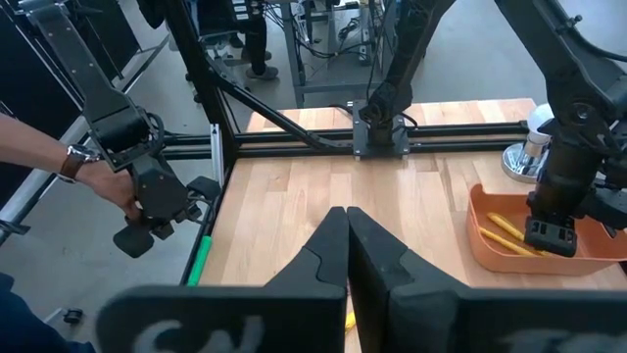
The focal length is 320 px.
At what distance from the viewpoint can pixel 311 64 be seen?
7.795 ft

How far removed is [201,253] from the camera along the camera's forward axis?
592 millimetres

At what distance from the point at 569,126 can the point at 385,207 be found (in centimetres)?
32.5

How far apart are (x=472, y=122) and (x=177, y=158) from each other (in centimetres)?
73.9

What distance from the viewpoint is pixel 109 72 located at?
105.15 inches

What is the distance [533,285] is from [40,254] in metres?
2.14

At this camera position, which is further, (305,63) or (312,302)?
(305,63)

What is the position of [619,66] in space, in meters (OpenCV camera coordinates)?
(0.361, -0.124, 0.364)

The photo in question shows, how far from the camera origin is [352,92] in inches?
85.58

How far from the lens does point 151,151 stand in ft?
1.39

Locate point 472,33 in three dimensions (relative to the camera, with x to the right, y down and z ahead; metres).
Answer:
(1.433, -1.219, 2.741)

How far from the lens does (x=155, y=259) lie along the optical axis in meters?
1.55

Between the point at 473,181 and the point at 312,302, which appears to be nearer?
the point at 312,302

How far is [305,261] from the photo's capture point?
6.8cm

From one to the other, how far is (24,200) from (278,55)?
205.6cm

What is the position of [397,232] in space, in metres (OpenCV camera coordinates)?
(0.164, 0.112, 0.588)

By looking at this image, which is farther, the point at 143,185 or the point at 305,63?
the point at 305,63

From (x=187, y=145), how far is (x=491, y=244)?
2.349 ft

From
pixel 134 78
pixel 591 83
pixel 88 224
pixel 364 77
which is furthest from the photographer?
pixel 134 78

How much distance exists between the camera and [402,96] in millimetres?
617

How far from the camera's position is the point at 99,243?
1.66 metres

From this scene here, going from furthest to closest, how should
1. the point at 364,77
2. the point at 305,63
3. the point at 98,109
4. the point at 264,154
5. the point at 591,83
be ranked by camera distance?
the point at 305,63 → the point at 364,77 → the point at 264,154 → the point at 98,109 → the point at 591,83

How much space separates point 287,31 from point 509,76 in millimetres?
1624
